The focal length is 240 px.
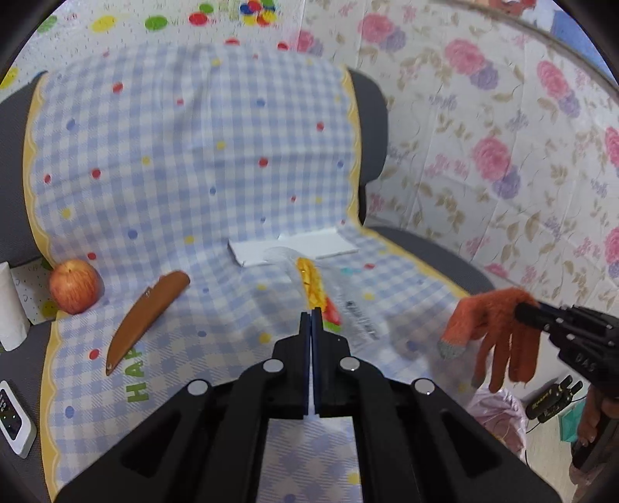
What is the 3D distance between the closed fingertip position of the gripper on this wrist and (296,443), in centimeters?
9.6

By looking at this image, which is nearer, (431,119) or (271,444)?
(271,444)

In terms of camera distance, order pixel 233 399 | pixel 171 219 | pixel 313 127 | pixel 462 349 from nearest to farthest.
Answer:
pixel 233 399 → pixel 462 349 → pixel 171 219 → pixel 313 127

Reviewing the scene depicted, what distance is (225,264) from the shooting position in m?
0.336

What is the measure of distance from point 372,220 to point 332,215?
0.851 ft

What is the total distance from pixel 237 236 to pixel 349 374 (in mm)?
341

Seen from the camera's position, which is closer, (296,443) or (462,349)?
(296,443)

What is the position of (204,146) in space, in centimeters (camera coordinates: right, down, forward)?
(-14.3, -15.5, 27.4)

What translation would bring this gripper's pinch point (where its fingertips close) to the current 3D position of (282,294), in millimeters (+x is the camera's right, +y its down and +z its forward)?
(-31, 5, 147)

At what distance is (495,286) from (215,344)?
27.32 inches

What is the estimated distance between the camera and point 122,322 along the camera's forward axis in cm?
20.4

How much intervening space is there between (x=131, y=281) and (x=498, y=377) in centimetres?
47.8

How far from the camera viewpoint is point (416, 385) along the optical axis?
64 millimetres

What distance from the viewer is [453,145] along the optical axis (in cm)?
45.9

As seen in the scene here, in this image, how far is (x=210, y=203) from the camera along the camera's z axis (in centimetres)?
32.0

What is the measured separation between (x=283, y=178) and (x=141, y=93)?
264mm

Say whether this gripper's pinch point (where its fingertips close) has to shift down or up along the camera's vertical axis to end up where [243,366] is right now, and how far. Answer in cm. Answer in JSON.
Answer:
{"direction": "down", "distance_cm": 5.7}

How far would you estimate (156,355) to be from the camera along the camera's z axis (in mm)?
182

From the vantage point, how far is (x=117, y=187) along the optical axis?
8.34 inches

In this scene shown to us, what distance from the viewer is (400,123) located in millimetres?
513

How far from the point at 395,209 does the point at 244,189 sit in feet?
1.460

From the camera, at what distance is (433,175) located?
0.524 m

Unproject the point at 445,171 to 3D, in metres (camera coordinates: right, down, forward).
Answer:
(0.344, -0.226, 0.501)

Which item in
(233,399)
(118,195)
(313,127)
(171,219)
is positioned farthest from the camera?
(313,127)

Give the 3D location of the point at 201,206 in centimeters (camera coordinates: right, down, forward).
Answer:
(-15.5, -7.8, 31.1)

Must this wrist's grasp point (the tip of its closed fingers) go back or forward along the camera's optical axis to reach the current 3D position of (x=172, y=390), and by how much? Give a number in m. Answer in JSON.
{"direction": "forward", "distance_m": 0.024}

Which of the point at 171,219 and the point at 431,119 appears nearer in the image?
the point at 171,219
